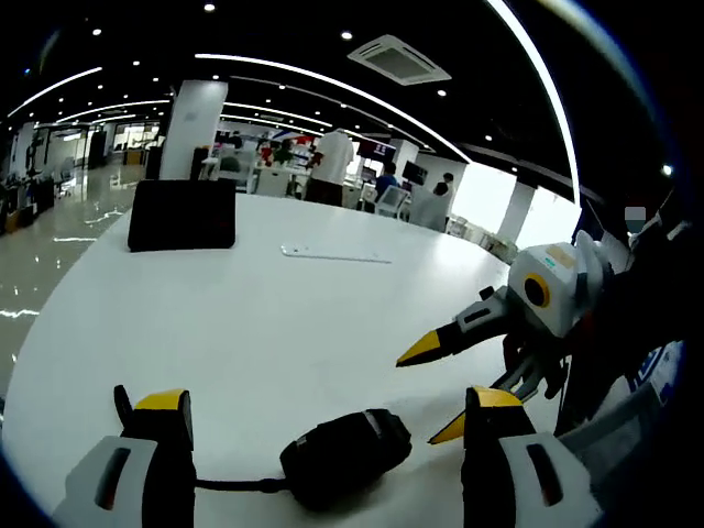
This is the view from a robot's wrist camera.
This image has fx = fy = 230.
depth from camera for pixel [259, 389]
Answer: 0.204 m
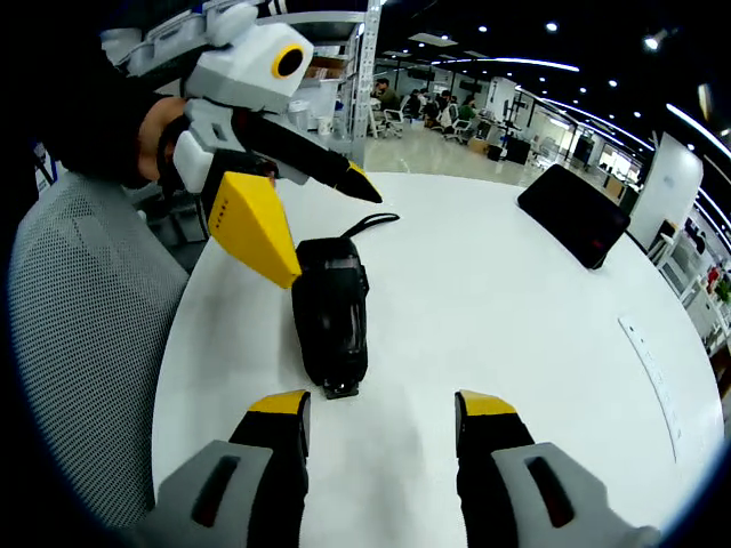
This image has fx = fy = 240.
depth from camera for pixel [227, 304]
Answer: 0.212 m
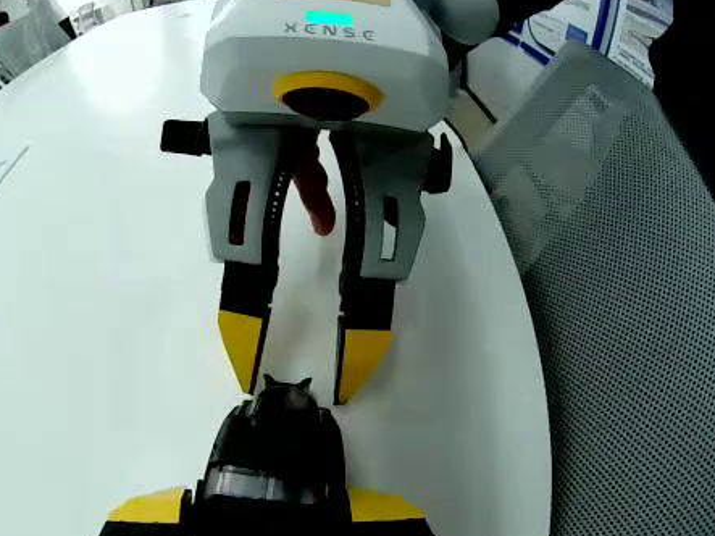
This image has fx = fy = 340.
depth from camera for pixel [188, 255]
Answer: 0.222 m
